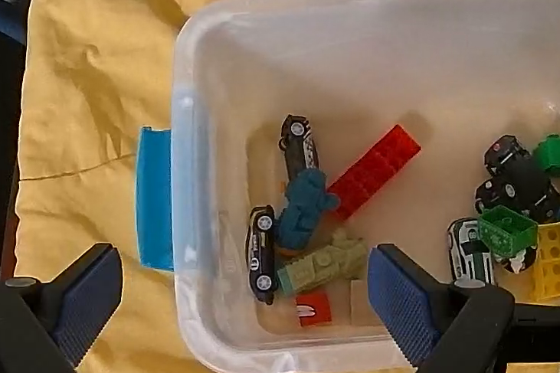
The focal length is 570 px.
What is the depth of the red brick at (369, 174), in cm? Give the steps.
Actual size: about 6.9 cm
Edge pixels: (337, 205), (410, 135)
Apparent size = sqrt((410 - 337)^2 + (205 - 135)^2) = 101 px
Distance = focal length * actual size / apparent size = 570 * 6.9 / 101 = 38.9 cm
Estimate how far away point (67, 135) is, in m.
0.417
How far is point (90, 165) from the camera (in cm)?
40.8
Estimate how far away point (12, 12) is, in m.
0.773
